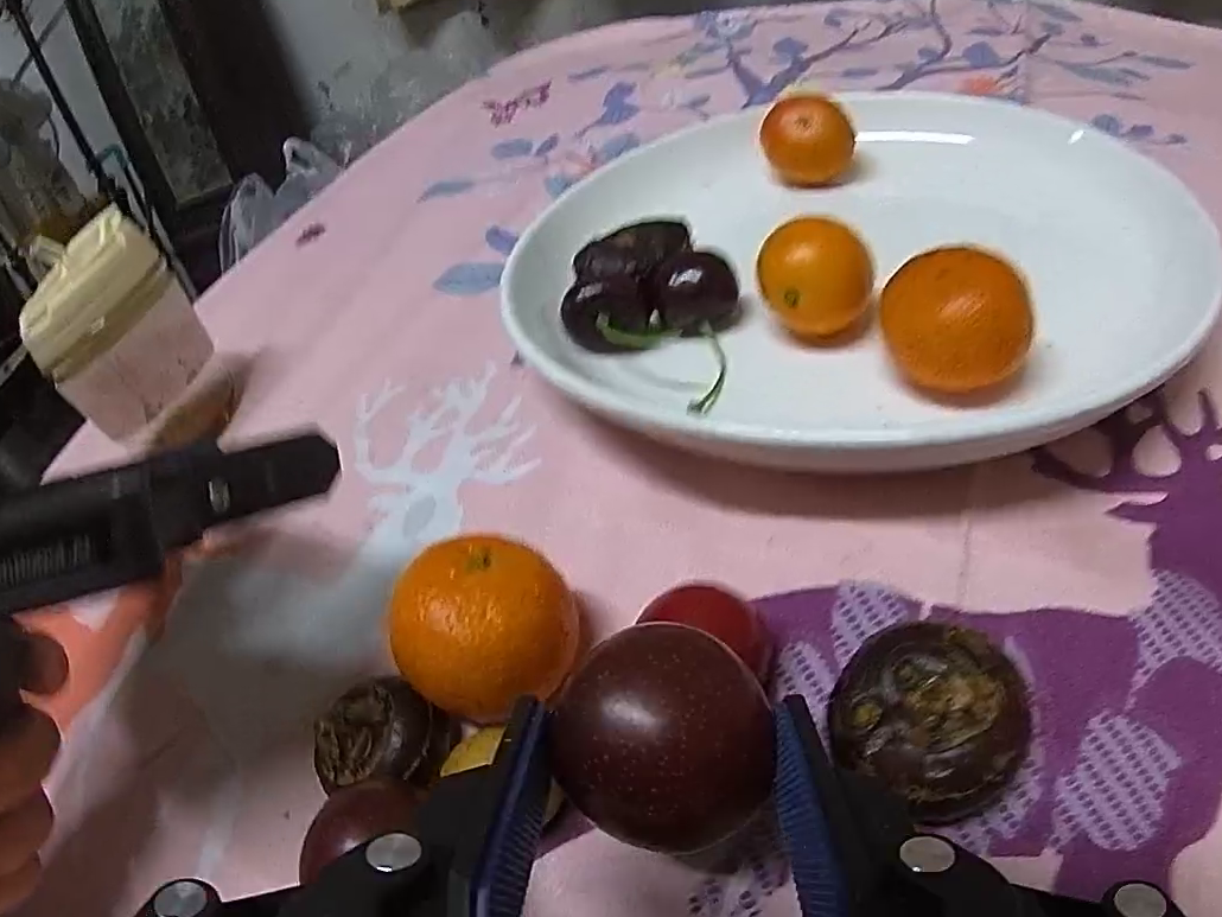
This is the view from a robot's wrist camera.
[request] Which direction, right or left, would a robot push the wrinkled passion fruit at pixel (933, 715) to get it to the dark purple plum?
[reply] left
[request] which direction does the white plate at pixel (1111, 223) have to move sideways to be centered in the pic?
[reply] left
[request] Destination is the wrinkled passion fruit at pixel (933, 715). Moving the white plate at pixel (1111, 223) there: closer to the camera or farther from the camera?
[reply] closer
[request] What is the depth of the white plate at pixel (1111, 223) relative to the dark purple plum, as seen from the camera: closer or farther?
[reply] farther
